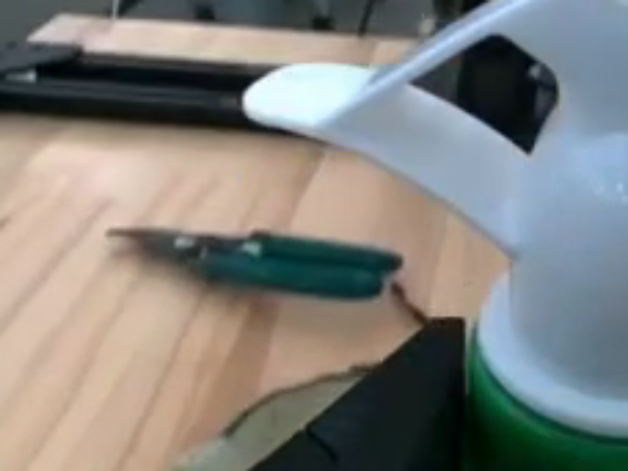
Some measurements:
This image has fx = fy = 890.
[INFO] point column 147, row 169 camera range: 620mm
[INFO] point column 274, row 213 camera range: 567mm
[INFO] point column 375, row 381 camera range: 89mm
